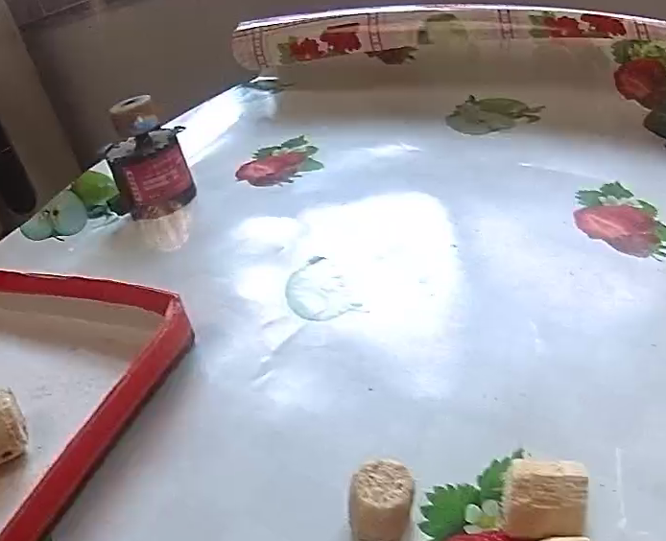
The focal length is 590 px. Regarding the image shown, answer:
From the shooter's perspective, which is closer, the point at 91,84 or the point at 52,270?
the point at 52,270

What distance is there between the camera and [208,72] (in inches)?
67.89

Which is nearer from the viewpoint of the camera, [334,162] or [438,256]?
[438,256]

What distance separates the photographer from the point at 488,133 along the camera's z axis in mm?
477

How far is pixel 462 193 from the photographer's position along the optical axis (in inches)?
15.68

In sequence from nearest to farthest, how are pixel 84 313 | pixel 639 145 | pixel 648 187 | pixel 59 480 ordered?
pixel 59 480 < pixel 84 313 < pixel 648 187 < pixel 639 145

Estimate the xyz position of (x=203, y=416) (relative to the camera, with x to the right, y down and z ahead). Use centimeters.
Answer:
(-6.0, 6.8, 26.3)

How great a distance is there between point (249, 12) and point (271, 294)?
1422mm

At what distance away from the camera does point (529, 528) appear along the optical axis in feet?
0.584

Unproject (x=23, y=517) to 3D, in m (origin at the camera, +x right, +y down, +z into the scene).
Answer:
(-0.120, 0.094, 0.192)

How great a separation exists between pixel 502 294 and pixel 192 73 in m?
1.652

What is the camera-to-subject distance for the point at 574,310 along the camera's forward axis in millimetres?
288

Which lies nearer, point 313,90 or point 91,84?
point 313,90

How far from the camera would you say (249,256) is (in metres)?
0.372

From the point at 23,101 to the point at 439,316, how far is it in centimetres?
193.2

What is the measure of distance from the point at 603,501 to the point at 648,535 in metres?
0.023

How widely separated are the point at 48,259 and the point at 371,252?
24.6 centimetres

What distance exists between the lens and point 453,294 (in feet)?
1.020

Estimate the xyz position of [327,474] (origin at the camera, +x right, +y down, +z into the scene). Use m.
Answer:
(-0.001, 0.081, 0.227)

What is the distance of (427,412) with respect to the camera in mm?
247

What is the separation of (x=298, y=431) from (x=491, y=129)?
1.110 feet

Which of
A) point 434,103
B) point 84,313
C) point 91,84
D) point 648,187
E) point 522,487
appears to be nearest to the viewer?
point 522,487

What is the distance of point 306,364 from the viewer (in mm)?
282
